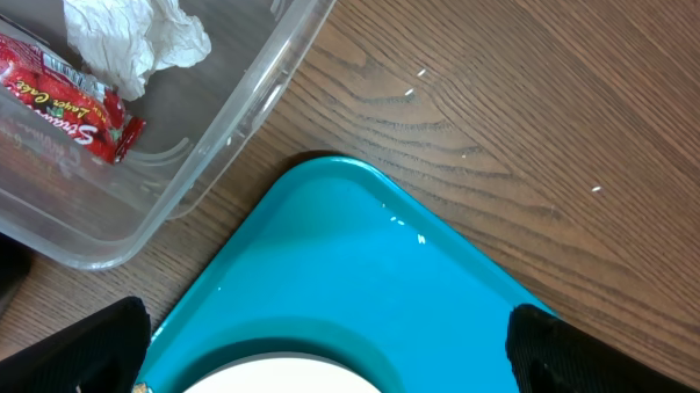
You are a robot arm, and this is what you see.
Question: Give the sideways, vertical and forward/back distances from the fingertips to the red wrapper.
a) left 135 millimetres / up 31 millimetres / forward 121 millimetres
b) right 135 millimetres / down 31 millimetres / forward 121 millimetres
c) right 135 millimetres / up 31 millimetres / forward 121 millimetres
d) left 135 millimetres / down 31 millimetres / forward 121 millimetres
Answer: a) left 135 millimetres / up 31 millimetres / forward 121 millimetres

